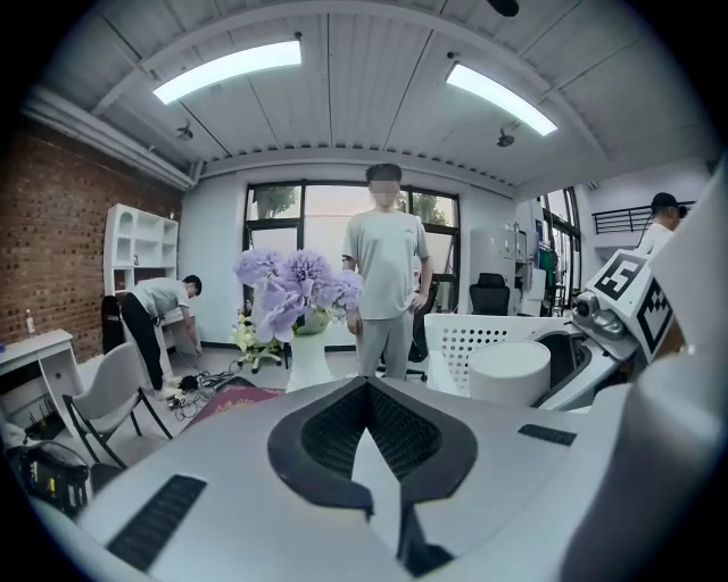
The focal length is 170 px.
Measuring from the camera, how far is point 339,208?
2452 mm

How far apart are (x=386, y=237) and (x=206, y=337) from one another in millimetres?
2934

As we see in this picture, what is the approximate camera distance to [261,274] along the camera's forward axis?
16.5 centimetres

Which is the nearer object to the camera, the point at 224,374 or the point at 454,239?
the point at 224,374

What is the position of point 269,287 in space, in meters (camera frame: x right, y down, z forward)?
(-0.094, -0.007, 0.159)

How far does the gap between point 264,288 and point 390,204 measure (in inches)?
38.65

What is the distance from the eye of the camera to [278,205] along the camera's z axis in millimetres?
2333

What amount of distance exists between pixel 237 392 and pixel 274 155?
2816 mm

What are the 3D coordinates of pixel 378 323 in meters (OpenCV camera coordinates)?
(0.082, 0.165, 0.955)

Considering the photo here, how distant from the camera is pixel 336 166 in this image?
2095 mm

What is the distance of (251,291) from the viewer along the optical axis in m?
2.451

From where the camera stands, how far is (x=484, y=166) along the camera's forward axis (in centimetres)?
200.2

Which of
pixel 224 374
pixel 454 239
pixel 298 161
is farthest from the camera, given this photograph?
pixel 454 239

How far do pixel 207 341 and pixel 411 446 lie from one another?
320.7cm

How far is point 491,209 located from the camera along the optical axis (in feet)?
8.136

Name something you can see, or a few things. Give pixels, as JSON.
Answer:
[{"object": "cup", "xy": [511, 372]}]

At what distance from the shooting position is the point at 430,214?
2615mm

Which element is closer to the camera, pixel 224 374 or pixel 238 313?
pixel 224 374
